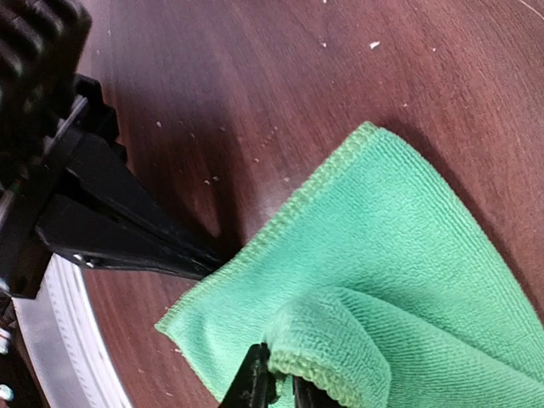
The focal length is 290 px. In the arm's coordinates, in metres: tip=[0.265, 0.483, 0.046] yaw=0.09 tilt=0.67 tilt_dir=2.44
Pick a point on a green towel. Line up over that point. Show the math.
Green towel: pixel (380, 297)
Going straight down, the gripper lands at: (310, 331)
Offset right in the image: about 0.031 m
Offset up in the image: about 0.020 m
Image right, in the arm's axes = (cos(yaw), sin(yaw)) = (cos(0.09), sin(0.09)) = (0.996, 0.090)
Image up, in the arm's axes = (-sin(yaw), cos(yaw)) = (-0.090, 0.996)
Move = offset right * image right + offset up * image up = 0.031 * (0.996, 0.090) + 0.020 * (-0.090, 0.996) = (0.029, 0.023) m
Goal = tip + move = (0.265, 0.483) + (0.029, 0.023) = (0.294, 0.506) m
Length of the move = sqrt(0.029^2 + 0.023^2) = 0.037 m
Lined up to begin with (within 0.02 m)? 0.037 >= 0.02, so no
